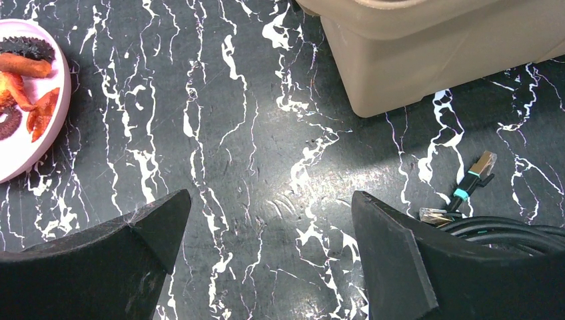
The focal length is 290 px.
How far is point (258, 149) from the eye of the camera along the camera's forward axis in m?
0.273

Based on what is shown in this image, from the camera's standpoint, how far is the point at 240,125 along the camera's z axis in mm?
281

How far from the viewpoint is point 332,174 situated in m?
0.255

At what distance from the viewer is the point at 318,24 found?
0.286 meters

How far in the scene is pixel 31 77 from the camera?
32.2cm

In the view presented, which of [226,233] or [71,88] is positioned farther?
[71,88]

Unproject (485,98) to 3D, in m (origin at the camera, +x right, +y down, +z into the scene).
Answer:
(0.171, -0.055, 0.242)

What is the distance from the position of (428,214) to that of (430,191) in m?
0.025

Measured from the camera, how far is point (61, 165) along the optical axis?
313 mm

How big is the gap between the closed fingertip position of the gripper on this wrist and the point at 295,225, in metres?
0.111

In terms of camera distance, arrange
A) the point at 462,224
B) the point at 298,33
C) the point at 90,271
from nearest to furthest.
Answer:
the point at 90,271, the point at 462,224, the point at 298,33

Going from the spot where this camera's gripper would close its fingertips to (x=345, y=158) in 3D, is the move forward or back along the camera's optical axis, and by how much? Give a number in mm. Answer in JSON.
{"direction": "forward", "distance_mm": 106}

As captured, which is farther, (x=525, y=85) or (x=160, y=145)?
(x=160, y=145)

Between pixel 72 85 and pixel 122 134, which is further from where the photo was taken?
pixel 72 85

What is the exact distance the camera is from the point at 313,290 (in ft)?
0.785

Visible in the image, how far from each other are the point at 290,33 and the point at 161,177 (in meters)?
0.194

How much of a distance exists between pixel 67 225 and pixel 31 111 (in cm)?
13.0

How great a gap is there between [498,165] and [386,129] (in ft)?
0.299

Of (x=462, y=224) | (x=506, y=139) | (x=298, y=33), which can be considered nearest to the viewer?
(x=462, y=224)

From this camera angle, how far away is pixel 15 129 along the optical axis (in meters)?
0.325

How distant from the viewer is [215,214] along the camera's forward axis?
10.57 inches

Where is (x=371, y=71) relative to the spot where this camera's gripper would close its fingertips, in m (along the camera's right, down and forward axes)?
(0.059, -0.070, 0.017)

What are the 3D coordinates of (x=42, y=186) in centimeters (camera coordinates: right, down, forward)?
(-26.3, 2.6, 31.2)

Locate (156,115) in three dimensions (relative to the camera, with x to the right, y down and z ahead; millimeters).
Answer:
(-132, -50, 302)

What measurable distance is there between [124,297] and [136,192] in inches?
8.80

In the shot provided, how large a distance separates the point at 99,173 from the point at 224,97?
0.508ft

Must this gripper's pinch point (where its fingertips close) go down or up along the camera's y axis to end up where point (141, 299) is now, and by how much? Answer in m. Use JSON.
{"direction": "down", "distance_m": 0.029}
